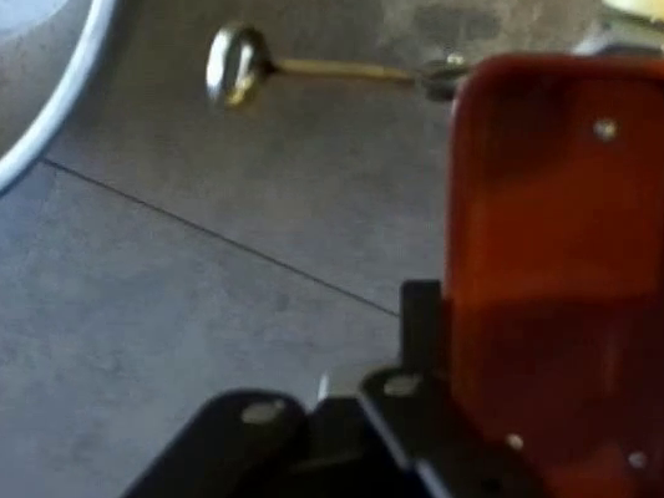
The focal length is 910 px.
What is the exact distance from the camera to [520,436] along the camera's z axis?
0.583 feet

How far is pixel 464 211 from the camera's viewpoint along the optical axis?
0.524 feet

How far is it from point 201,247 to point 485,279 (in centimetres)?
15.2

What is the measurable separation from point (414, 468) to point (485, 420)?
81mm

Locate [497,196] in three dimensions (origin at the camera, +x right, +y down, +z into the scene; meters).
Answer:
(0.030, -0.010, 0.162)

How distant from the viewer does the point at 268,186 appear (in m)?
0.289

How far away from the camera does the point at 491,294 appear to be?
0.168m

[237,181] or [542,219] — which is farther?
[237,181]

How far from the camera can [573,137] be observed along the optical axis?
15.7 cm

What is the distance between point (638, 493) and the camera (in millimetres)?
175

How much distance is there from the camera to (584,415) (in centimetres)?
17.4

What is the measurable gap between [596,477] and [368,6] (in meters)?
0.152

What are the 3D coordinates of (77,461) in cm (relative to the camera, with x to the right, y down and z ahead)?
(-9.0, 7.6, 33.8)

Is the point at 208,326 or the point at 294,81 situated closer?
the point at 294,81

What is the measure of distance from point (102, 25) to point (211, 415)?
0.124 m

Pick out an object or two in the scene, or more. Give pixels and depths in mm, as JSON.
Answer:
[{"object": "toy cart", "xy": [602, 212], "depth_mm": 160}]

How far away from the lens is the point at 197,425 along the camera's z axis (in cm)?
11.8

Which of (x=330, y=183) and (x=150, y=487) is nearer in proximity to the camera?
(x=150, y=487)
